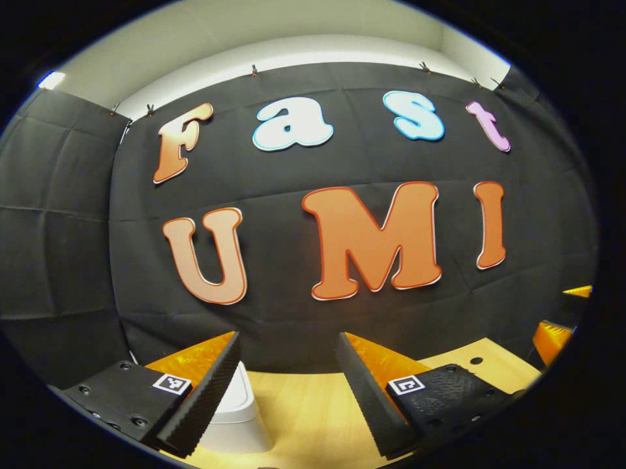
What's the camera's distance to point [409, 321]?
About 587 millimetres
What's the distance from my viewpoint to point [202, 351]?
About 96 millimetres
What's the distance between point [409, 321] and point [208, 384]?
About 688 millimetres
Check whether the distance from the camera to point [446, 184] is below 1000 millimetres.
Yes
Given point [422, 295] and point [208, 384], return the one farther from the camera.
Point [422, 295]
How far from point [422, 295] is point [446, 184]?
About 393 millimetres
